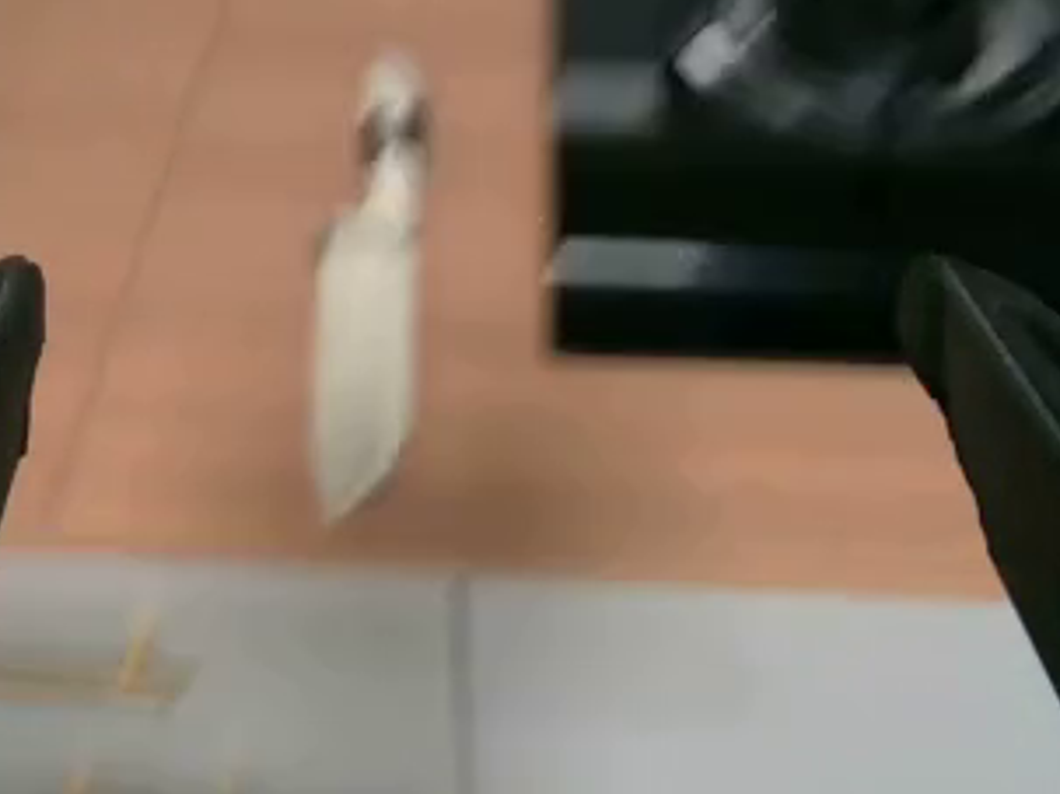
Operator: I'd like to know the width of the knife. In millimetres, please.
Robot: 40 millimeters
